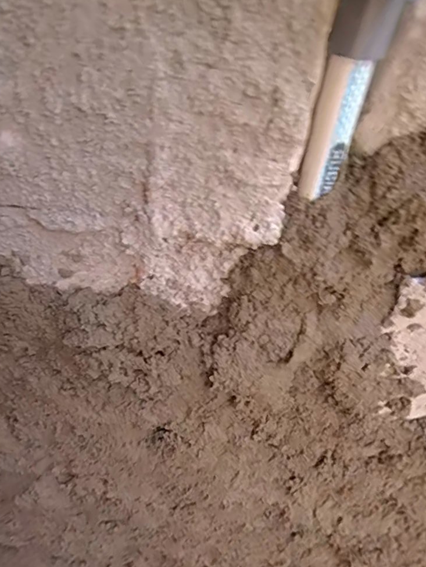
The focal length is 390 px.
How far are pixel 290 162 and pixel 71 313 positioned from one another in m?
0.190

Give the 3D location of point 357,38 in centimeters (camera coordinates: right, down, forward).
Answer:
(7.1, -12.1, 19.1)

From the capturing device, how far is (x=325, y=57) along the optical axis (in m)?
0.199

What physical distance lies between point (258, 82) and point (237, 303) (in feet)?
0.481

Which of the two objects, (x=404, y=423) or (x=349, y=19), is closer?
(x=349, y=19)

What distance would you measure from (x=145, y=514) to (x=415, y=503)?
0.300 m

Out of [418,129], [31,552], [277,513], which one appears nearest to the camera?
[418,129]

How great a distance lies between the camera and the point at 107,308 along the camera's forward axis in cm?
29.5

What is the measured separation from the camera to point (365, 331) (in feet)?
0.967

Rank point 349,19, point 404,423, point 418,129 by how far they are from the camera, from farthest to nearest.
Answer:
point 404,423 > point 418,129 > point 349,19

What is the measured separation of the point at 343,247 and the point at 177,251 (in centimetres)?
10.9

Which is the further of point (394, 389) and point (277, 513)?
point (277, 513)

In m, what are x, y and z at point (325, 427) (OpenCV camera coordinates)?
(0.102, 0.130, 0.375)

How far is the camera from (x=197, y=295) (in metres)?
0.295

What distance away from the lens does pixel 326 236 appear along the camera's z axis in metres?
0.248

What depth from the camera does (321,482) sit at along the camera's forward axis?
42.9 cm

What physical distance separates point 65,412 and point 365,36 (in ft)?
1.209

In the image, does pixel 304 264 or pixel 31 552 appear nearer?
pixel 304 264

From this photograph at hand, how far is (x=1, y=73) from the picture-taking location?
19.5cm

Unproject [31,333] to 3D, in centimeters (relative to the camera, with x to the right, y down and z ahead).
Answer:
(-14.7, 4.0, 31.1)

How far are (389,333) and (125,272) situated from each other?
19.9 cm

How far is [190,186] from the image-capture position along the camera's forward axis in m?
0.239

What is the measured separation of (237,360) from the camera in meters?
0.310
